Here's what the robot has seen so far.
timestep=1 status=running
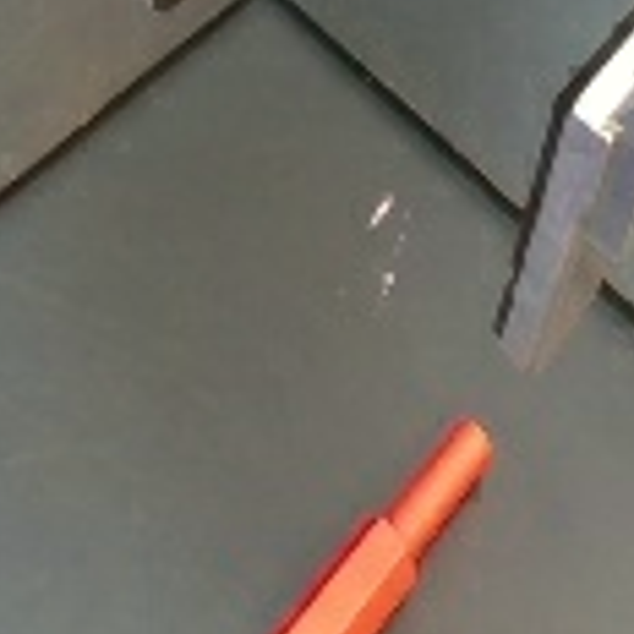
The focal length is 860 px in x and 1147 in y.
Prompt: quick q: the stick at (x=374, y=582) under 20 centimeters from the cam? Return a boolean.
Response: False

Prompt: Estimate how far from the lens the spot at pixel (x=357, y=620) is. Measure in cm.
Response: 27

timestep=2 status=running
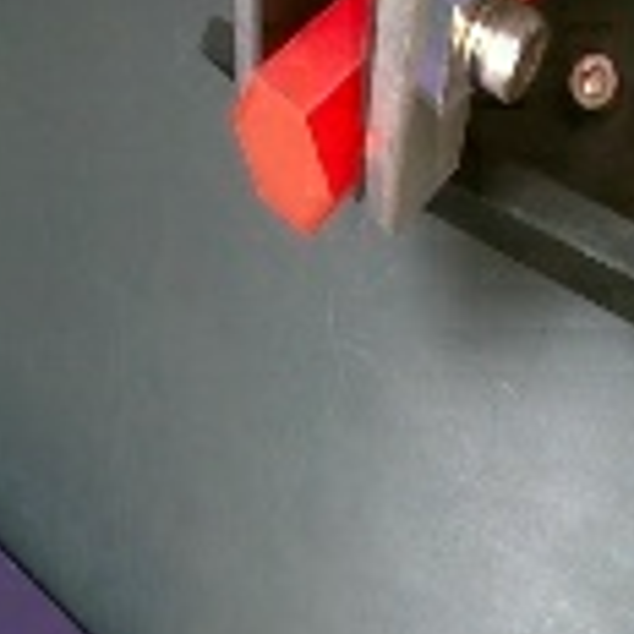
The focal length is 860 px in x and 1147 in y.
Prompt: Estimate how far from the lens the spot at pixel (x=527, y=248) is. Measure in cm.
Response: 18

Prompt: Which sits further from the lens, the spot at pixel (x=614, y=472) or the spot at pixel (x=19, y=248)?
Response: spot at pixel (x=19, y=248)

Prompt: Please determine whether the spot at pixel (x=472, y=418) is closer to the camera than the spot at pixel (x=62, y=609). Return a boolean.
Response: True

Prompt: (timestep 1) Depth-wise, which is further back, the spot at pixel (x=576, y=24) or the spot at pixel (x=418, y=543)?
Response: spot at pixel (x=576, y=24)

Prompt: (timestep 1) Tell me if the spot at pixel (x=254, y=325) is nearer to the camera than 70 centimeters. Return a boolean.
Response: True

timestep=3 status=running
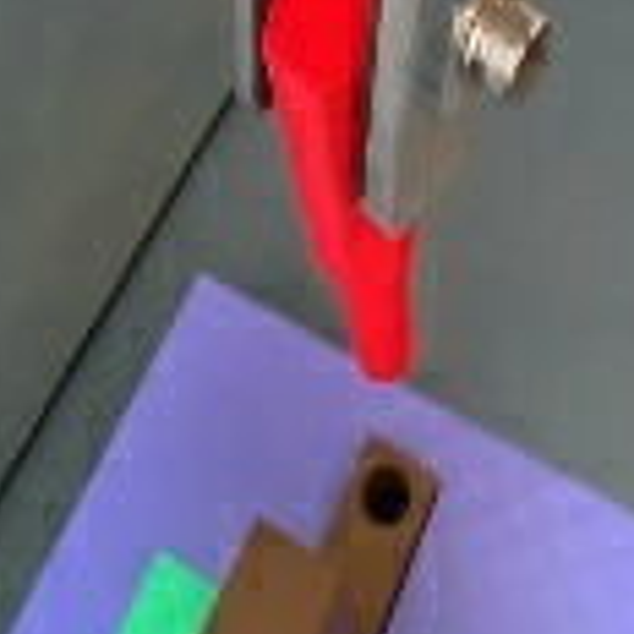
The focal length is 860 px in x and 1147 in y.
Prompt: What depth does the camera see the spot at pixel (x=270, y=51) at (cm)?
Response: 14

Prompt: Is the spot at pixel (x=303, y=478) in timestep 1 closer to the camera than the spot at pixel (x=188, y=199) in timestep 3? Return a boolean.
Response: True

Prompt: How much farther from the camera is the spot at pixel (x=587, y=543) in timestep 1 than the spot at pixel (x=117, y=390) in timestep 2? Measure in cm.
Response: 6

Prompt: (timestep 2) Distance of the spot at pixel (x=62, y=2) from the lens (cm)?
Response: 28

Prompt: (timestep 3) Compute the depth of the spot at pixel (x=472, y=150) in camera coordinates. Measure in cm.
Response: 47

